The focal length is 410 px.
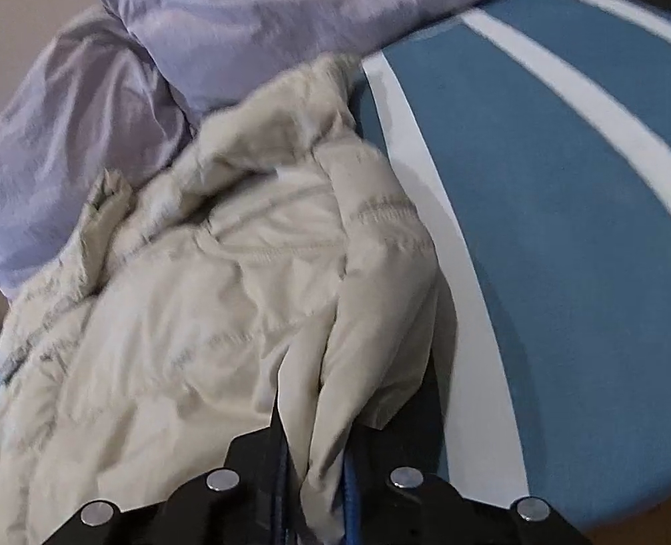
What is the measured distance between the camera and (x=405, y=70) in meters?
0.372

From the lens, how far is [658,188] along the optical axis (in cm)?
15.3

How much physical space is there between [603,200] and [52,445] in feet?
1.155

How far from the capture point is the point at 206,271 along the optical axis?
219 millimetres

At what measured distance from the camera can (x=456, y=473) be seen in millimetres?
134

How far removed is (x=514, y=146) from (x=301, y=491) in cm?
22.2

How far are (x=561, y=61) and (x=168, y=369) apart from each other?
1.119 ft

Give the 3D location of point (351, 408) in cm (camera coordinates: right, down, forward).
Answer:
(0.4, 3.3, 9.7)

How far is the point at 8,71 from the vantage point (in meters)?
0.534

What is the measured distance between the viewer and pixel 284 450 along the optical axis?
8.7 centimetres

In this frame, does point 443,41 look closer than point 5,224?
Yes

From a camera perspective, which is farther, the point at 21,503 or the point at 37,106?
the point at 37,106

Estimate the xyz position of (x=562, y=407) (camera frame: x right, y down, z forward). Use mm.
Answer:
(83, 48, 128)

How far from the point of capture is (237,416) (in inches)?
5.57

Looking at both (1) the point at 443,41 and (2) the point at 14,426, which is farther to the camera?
(1) the point at 443,41

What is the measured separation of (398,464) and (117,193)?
0.430 metres

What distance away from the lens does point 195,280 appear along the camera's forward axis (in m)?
0.219
